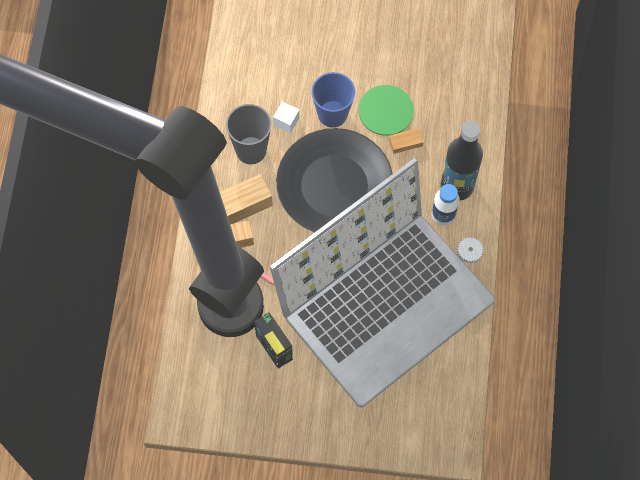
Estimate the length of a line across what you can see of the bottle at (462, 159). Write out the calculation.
Actual size: about 6.0 cm
Endpoints: (446, 155), (480, 164)
Size in pixels = sqrt((480 - 446)^2 + (164 - 155)^2) = 35 px
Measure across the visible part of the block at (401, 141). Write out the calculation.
Actual size: about 5.7 cm
Endpoints: (390, 144), (421, 137)
Size in pixels = sqrt((421 - 390)^2 + (144 - 137)^2) = 32 px
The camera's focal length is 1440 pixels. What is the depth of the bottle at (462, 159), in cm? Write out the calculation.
Depth = focal length * actual size / size in pixels = 1440 * 6.0 / 35 = 246.9 cm
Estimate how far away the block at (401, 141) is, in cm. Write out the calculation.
Depth = focal length * actual size / size in pixels = 1440 * 5.7 / 32 = 256.5 cm
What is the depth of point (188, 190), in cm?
190.1
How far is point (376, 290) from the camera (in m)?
2.459
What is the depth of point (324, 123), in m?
2.573
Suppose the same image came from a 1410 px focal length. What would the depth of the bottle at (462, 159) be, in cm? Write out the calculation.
Depth = focal length * actual size / size in pixels = 1410 * 6.0 / 35 = 241.7 cm
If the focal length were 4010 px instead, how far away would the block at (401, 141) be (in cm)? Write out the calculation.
Depth = focal length * actual size / size in pixels = 4010 * 5.7 / 32 = 714.3 cm
